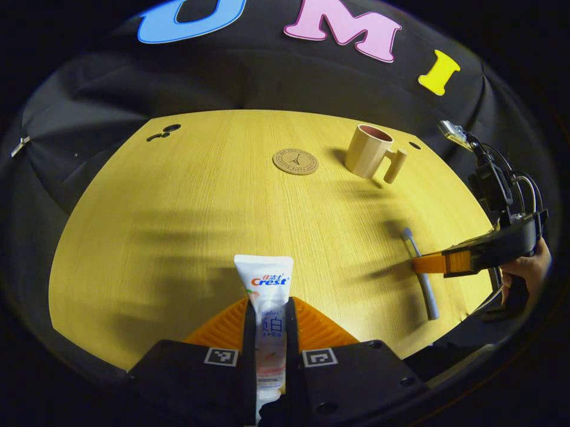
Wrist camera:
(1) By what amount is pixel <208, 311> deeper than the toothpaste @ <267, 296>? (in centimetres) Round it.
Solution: 5 centimetres
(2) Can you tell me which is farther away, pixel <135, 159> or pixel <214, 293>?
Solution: pixel <135, 159>
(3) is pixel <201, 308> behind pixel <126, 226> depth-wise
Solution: no
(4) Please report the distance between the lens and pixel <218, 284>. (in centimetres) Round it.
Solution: 19 centimetres
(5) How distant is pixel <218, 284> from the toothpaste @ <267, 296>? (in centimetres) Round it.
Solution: 10 centimetres
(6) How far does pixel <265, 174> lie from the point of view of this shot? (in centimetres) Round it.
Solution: 33 centimetres
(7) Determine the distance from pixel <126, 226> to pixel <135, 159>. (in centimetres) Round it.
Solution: 22 centimetres
